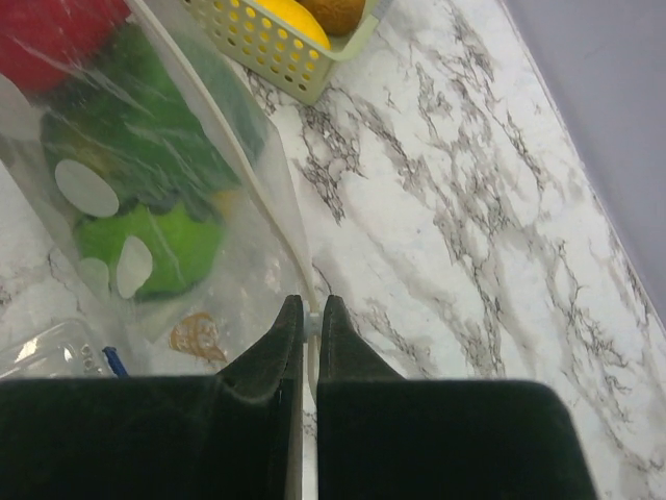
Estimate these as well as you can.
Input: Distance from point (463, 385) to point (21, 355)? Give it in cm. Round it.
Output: approx. 34 centimeters
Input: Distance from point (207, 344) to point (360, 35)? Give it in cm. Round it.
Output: approx. 28 centimeters
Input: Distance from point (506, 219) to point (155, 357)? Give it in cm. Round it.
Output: approx. 36 centimeters
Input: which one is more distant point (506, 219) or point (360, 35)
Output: point (506, 219)
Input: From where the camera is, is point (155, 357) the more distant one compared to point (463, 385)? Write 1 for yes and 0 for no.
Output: 1
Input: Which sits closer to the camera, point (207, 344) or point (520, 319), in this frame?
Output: point (207, 344)
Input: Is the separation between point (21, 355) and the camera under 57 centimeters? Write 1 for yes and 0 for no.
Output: 1
